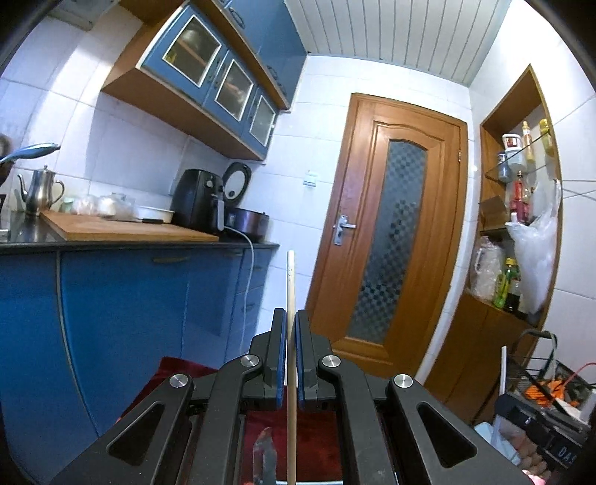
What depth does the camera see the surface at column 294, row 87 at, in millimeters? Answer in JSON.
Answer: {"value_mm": 1353}
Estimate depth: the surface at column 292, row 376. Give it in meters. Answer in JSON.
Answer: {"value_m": 0.109}
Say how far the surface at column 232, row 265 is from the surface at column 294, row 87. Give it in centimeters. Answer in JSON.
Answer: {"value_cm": 133.9}
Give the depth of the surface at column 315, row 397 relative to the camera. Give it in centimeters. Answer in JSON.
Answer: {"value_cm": 6.7}
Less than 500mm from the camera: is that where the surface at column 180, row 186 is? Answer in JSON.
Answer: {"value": false}
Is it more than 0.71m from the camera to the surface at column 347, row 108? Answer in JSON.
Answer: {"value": true}
